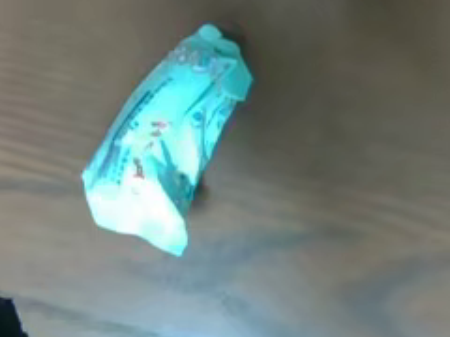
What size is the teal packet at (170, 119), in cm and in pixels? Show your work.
Real size: about 12.6 cm
Endpoints: (125, 232), (208, 25)
Size in the image = sqrt((208 - 125)^2 + (232 - 25)^2) = 223 px
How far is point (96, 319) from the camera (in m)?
0.32
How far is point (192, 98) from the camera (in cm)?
29.8
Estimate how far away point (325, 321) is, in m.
0.33
